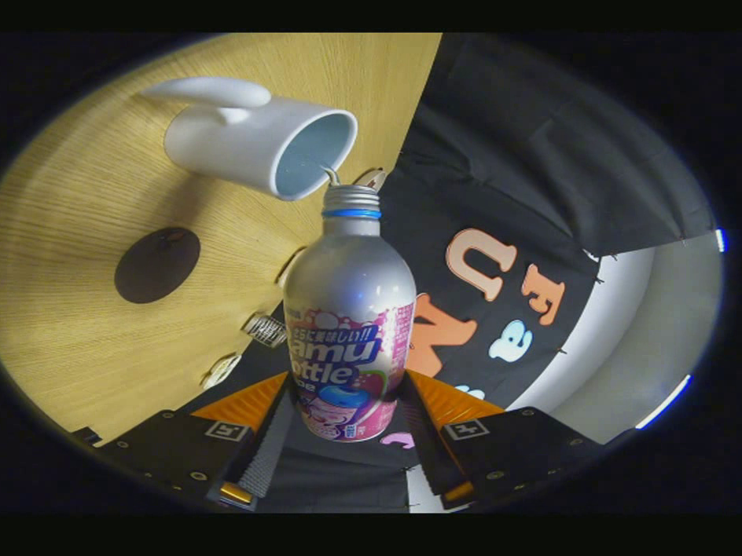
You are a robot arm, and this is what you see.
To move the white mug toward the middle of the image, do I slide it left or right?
right
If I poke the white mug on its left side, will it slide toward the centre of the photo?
yes
